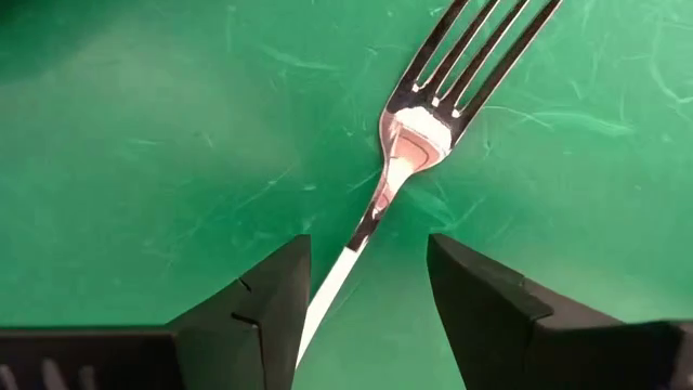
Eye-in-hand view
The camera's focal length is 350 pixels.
From the viewpoint of this photo, the fork @ <422, 130> is eleven centimetres away.
From the viewpoint of this photo, the spot at <381, 137> is eleven centimetres away.
From the viewpoint of this photo, the spot at <261, 121> is eleven centimetres away.
From the viewpoint of this photo, the spot at <201, 39> is ten centimetres away.
